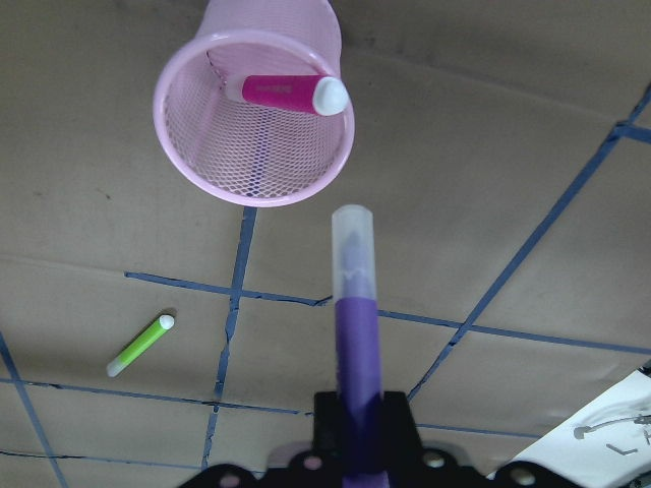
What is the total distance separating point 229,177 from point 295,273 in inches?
7.62

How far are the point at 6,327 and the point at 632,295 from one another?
63.0cm

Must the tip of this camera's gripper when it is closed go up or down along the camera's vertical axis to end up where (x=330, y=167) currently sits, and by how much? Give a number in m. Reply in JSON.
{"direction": "up", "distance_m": 0.096}

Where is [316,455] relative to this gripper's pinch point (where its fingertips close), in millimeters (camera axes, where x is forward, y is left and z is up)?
(-46, 15, 7)

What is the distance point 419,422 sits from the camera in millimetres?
653

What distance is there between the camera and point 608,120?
0.318m

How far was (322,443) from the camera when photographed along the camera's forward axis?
0.403 feet

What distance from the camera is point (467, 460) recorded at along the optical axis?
0.751 m

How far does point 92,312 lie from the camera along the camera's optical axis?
1.541ft

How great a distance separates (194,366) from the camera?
54.5 cm

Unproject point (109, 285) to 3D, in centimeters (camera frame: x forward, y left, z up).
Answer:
(44.0, 20.6, -3.9)

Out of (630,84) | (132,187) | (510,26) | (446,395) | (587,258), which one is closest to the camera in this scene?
(510,26)

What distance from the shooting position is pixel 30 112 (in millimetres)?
312

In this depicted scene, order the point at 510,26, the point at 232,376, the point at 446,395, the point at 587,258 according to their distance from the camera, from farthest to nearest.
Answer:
the point at 446,395
the point at 232,376
the point at 587,258
the point at 510,26

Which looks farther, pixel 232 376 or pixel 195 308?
pixel 232 376

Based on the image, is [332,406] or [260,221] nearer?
[332,406]

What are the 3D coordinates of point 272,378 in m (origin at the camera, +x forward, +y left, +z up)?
(0.566, 0.069, -0.162)

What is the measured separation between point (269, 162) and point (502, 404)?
0.509 meters

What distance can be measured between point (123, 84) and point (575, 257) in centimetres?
38.4

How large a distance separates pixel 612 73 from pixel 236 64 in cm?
23.3

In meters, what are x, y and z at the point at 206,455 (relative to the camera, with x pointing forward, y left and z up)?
(0.740, 0.193, -0.335)

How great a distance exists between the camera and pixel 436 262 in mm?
420

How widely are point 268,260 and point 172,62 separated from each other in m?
0.243

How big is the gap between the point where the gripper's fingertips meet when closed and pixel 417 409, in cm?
50.3

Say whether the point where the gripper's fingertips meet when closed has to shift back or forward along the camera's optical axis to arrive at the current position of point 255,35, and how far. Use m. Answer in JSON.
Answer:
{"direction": "forward", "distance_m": 0.023}

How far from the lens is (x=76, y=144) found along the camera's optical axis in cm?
33.0

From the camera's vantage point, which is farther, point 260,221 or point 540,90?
point 260,221
